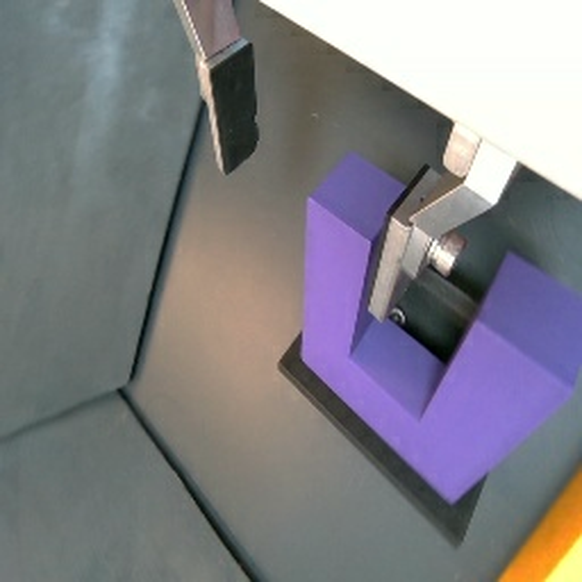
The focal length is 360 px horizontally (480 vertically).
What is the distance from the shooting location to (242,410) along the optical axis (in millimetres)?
287

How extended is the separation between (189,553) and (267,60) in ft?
0.985

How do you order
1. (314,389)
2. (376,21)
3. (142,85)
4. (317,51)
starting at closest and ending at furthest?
(376,21) → (314,389) → (317,51) → (142,85)

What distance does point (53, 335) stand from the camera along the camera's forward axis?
318 millimetres

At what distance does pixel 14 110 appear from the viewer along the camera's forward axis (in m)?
0.261

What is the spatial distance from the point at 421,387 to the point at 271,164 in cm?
15.6

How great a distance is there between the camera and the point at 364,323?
0.589 ft

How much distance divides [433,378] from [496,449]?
0.138ft

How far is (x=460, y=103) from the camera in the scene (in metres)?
0.059

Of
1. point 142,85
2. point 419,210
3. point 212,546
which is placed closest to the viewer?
point 419,210

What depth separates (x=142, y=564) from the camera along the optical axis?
29.3 centimetres

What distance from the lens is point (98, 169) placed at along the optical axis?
0.927ft

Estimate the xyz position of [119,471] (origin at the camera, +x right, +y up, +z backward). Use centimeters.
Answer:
(-15.3, -12.6, -32.6)

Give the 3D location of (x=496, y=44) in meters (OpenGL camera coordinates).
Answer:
(0.031, 0.027, -0.051)

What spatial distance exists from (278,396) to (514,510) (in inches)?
6.08

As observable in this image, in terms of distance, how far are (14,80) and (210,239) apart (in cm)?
16.2

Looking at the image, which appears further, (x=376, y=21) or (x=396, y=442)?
(x=396, y=442)

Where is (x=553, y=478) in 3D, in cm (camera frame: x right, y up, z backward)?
(14.1, -7.4, -18.5)

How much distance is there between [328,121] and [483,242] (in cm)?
11.1

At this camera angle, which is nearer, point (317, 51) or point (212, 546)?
point (317, 51)

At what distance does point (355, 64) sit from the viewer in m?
0.224

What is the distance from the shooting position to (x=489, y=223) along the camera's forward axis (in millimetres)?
192

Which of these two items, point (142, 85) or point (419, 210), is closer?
point (419, 210)
